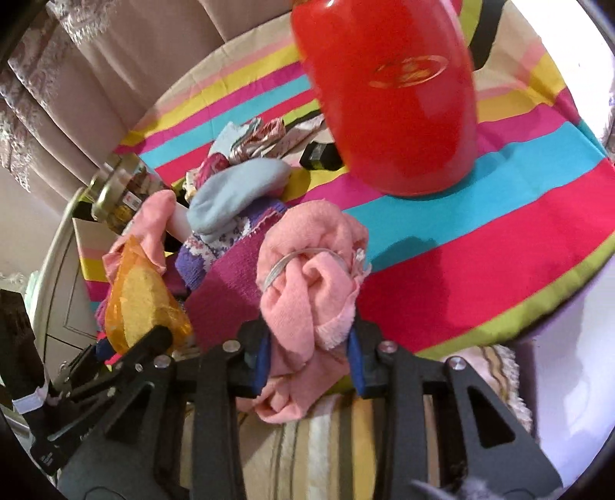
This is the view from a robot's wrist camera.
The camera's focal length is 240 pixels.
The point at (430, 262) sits 0.16m from the camera.
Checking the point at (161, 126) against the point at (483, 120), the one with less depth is the point at (483, 120).
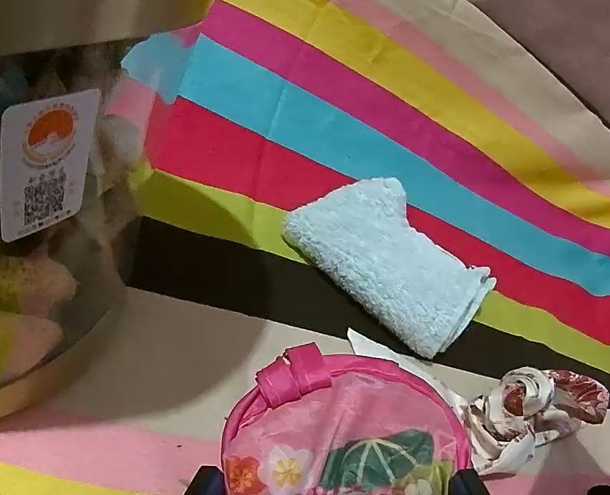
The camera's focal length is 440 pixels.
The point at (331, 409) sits 0.11m from the camera.
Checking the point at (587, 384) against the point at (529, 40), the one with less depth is the point at (587, 384).
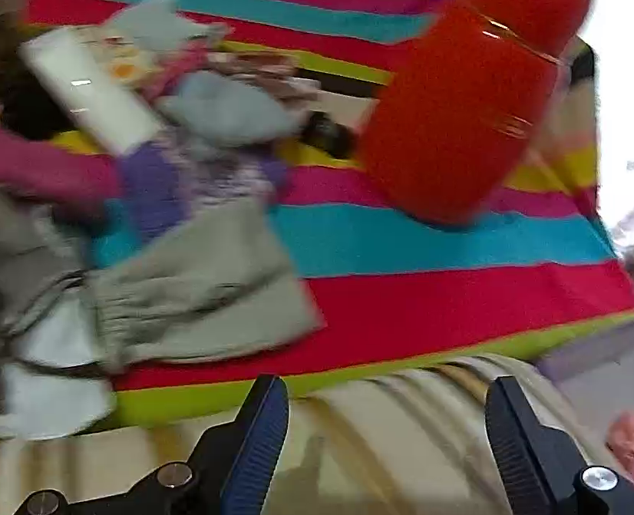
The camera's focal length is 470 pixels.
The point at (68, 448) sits 0.16m from the camera.
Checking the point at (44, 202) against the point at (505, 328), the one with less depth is the point at (44, 202).
